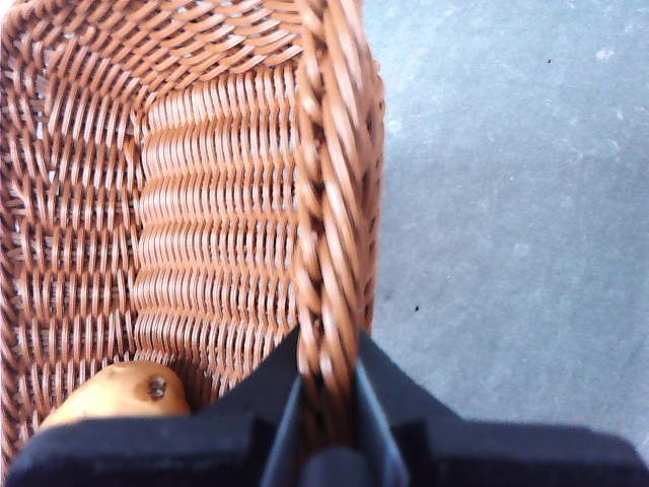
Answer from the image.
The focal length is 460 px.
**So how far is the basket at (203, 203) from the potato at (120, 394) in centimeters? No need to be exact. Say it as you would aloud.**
Nine centimetres.

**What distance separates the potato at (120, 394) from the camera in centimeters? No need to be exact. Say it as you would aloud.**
Seventeen centimetres.

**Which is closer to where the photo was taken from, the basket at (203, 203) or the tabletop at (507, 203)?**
The basket.

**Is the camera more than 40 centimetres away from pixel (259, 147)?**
Nope.

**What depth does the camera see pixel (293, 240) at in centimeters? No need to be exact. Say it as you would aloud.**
Eighteen centimetres.

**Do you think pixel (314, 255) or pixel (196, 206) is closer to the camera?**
Pixel (314, 255).

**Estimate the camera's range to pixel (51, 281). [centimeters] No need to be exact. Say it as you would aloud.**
Twenty-one centimetres.

